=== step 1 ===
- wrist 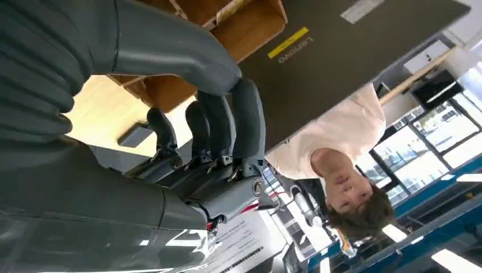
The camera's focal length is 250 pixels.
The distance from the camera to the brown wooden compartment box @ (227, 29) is 1 foot.
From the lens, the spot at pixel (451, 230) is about 11 feet away.
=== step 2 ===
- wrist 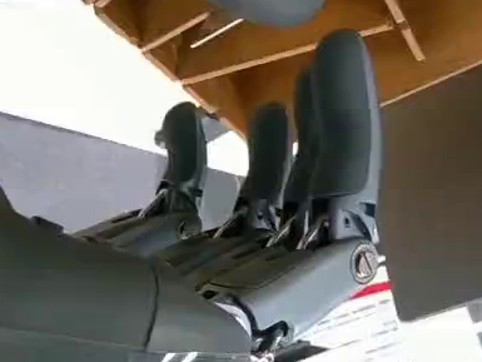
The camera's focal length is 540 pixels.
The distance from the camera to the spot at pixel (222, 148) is 2 feet.
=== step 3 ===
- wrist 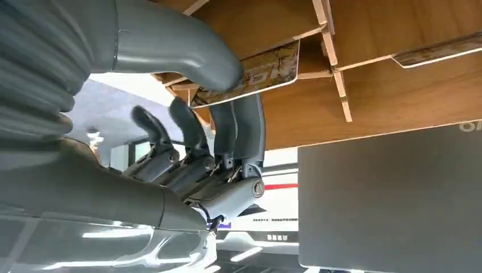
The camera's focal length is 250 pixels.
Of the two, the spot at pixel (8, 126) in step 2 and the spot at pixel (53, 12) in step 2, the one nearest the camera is the spot at pixel (53, 12) in step 2.
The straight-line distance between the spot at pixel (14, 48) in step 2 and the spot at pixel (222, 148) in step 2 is 1 foot.
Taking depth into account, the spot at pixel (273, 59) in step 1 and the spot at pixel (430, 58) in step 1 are 9 feet apart.
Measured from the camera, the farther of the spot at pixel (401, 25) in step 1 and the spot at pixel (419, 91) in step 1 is the spot at pixel (419, 91) in step 1.
